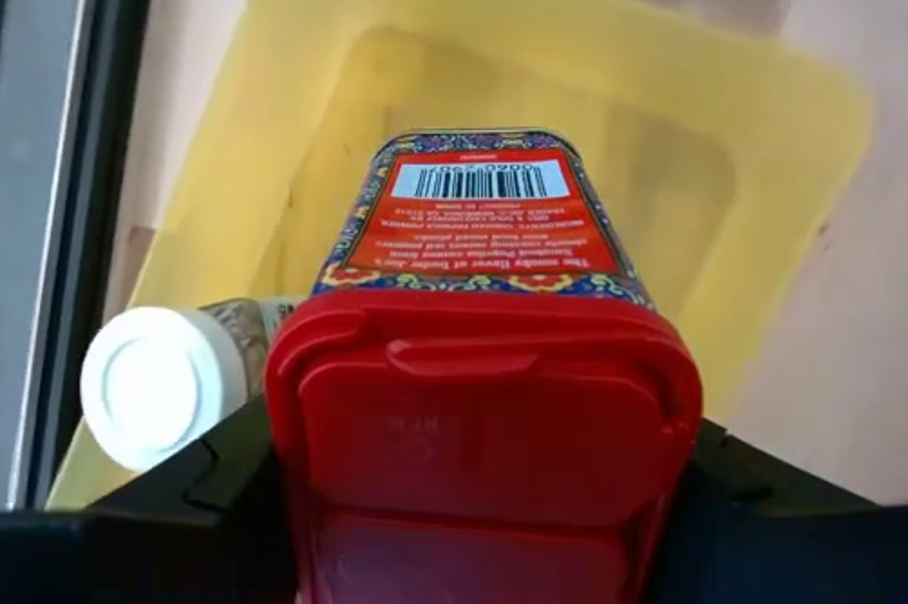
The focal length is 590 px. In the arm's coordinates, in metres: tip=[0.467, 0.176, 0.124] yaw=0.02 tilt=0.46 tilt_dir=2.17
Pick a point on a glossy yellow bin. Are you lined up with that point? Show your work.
Glossy yellow bin: at (746, 152)
Where the gripper would land: (442, 386)
Offset right in the picture ≈ 0.090 m
Offset up in the picture ≈ 0.070 m
Picture right, in the arm's axes = (cos(yaw), sin(yaw)) = (cos(0.02), sin(0.02)) = (1.000, 0.020)
Picture up, in the arm's axes = (-sin(yaw), cos(yaw)) = (-0.020, 1.000)
Move = offset right * picture right + offset up * picture up = 0.090 * (1.000, 0.020) + 0.070 * (-0.020, 1.000) = (0.089, 0.072) m
New position = tip + move = (0.467, 0.176) + (0.089, 0.072) = (0.556, 0.248) m
Distance to move = sqrt(0.089^2 + 0.072^2) = 0.114 m
Lined up (within 0.02 m)? 0.114 >= 0.02, so no
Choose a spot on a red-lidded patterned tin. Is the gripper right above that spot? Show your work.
Red-lidded patterned tin: at (478, 315)
Where the gripper would land: (442, 386)
Offset right in the picture ≈ 0.013 m
Offset up in the picture ≈ 0.014 m
Picture right, in the arm's axes = (cos(yaw), sin(yaw)) = (cos(0.02), sin(0.02)) = (1.000, 0.020)
Picture up, in the arm's axes = (-sin(yaw), cos(yaw)) = (-0.020, 1.000)
Move = offset right * picture right + offset up * picture up = 0.013 * (1.000, 0.020) + 0.014 * (-0.020, 1.000) = (0.013, 0.014) m
New position = tip + move = (0.467, 0.176) + (0.013, 0.014) = (0.480, 0.190) m
Distance to move = sqrt(0.013^2 + 0.014^2) = 0.019 m
Lined up (within 0.02 m)? 0.019 < 0.02, so yes
